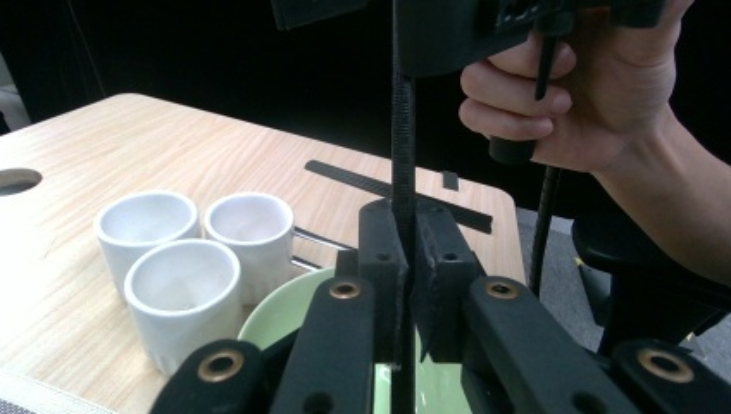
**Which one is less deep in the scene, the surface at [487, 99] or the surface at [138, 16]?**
surface at [487, 99]

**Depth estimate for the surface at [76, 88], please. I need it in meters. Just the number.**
1.273

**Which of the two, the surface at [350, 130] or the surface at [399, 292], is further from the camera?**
surface at [350, 130]

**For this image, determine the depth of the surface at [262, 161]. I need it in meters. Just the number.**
0.475

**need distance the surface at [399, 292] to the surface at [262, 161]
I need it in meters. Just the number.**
0.426

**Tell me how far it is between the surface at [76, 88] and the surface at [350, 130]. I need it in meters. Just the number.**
0.967

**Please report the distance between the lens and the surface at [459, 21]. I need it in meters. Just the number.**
0.083

